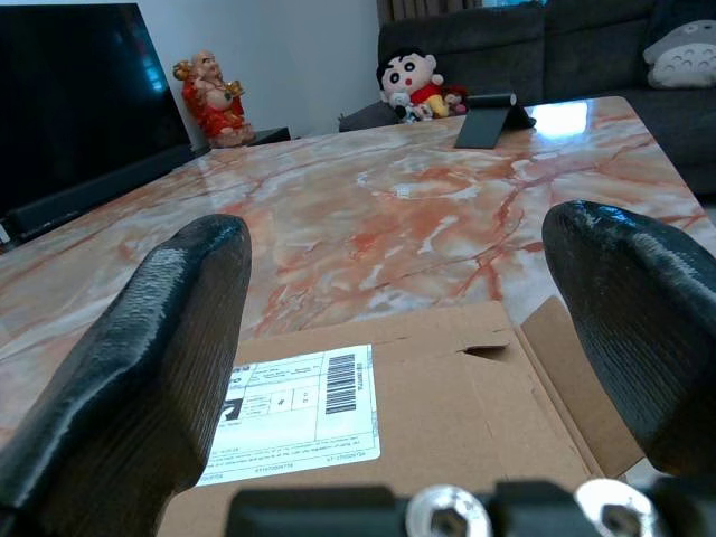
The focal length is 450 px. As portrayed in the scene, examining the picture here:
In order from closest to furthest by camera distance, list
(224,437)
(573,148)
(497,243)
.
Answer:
(224,437) < (497,243) < (573,148)

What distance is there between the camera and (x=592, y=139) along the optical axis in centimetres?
54.3

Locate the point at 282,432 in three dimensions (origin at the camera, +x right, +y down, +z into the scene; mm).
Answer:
(-35, 81, 218)

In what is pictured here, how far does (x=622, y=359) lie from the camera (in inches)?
2.96

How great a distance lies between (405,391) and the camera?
23.2 cm

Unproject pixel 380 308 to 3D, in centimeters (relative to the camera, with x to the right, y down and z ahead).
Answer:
(1.7, 3.0, 31.4)

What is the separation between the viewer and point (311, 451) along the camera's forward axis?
0.20 metres

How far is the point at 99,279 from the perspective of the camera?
478 mm

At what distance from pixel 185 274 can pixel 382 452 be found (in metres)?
0.16

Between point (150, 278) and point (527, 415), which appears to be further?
point (527, 415)

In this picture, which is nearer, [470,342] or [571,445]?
[571,445]

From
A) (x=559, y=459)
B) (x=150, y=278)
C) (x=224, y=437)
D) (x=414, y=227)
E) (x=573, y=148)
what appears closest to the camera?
(x=150, y=278)

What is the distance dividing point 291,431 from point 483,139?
497 millimetres

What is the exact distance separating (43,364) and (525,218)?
0.41 meters

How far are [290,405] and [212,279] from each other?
175mm

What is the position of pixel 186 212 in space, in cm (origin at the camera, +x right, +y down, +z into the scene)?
(-23.9, -7.4, 63.6)

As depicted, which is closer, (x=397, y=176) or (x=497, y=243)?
(x=497, y=243)

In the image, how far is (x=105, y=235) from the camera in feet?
2.06

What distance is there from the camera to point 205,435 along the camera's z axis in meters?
0.07

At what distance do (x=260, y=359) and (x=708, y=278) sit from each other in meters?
0.25

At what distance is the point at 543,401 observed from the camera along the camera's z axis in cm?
20.6

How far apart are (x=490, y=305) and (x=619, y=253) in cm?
21.4

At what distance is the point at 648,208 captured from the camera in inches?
14.16
